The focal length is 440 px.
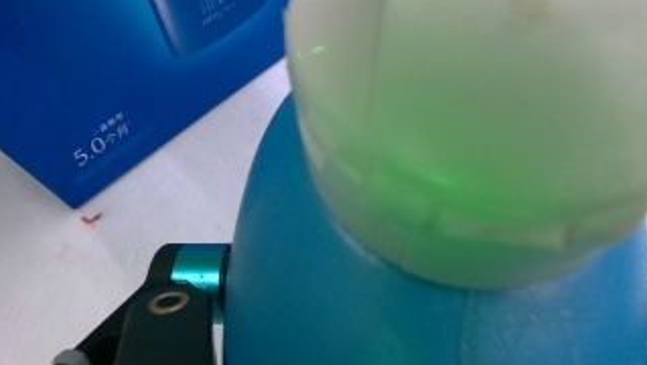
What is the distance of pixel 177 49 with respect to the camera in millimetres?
245

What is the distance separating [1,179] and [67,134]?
0.084m

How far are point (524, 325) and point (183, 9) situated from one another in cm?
22.7

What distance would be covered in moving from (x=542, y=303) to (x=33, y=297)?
0.251 m

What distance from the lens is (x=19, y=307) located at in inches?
9.09

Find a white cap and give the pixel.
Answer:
(506, 102)

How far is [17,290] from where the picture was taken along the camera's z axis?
9.29 inches

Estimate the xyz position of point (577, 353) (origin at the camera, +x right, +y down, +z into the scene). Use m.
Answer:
(0.035, 0.024, 0.058)

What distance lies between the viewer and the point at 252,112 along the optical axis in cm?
28.6

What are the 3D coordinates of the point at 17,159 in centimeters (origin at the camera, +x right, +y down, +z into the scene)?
(-14.3, -1.1, 21.7)

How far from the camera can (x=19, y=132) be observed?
21.1cm

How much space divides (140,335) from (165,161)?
0.713ft

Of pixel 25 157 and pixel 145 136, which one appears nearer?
pixel 25 157

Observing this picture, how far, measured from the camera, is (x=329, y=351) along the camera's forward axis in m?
0.061

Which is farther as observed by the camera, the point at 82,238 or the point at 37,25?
the point at 82,238

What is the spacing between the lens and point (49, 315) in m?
0.227

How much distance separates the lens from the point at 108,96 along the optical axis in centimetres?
23.2

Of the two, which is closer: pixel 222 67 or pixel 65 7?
pixel 65 7
